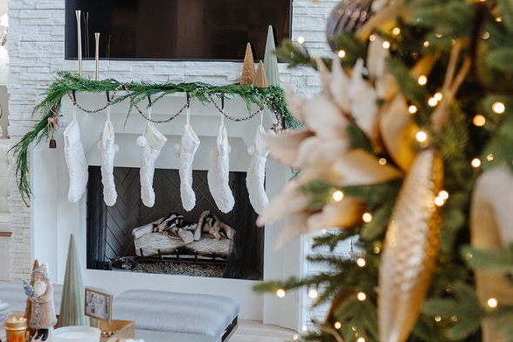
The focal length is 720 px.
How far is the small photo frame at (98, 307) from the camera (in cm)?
238.9
